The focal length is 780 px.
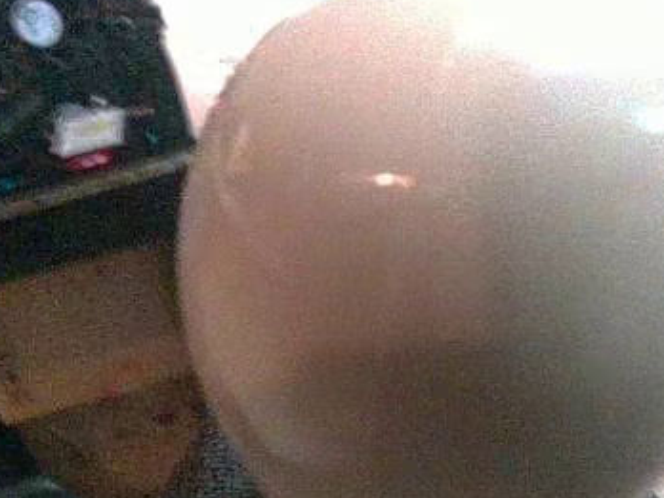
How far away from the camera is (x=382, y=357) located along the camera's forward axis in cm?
6.1

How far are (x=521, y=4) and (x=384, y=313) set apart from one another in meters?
0.025

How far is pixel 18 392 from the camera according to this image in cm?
65.8

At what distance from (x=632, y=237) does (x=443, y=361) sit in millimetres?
17

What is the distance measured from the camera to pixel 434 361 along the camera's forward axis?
0.199ft

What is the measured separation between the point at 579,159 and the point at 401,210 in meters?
0.014

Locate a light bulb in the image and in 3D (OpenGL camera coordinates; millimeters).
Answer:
(462, 247), at (10, 0, -59)

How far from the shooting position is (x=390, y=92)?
60 mm

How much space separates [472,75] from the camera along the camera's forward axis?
0.059 metres

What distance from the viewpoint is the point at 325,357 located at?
0.062 meters

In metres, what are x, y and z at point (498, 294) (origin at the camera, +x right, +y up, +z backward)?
(0.013, -0.004, -0.059)

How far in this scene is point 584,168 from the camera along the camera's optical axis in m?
0.060

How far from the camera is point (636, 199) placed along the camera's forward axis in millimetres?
59

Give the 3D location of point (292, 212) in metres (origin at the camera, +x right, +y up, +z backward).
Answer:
(-0.003, 0.003, -0.063)
